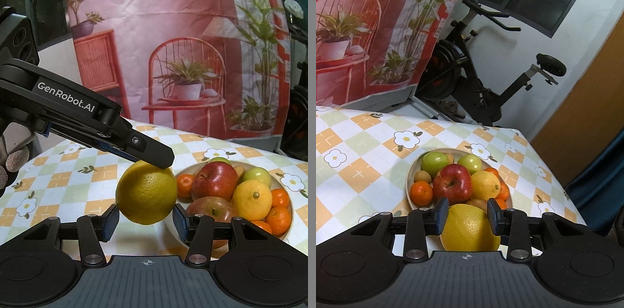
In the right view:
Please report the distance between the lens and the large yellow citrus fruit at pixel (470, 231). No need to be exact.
The camera is 14 cm from the large yellow citrus fruit at pixel (470, 231).
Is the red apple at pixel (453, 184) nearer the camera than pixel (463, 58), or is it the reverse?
The red apple at pixel (453, 184) is the nearer one.
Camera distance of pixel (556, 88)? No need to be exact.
Maybe 118 cm.
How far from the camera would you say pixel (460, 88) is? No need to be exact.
The depth is 124 cm.
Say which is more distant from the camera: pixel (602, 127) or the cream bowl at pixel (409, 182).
Pixel (602, 127) lies farther out.
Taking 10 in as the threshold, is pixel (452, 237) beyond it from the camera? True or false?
False.
